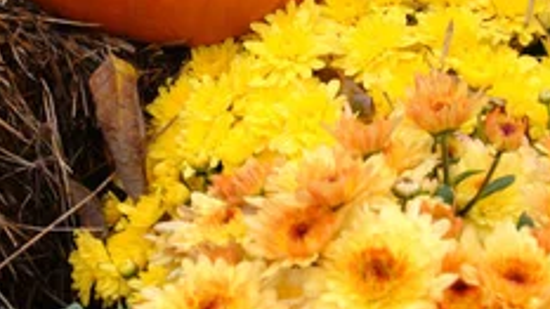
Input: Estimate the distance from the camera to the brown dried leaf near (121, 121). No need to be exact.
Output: 1175 millimetres
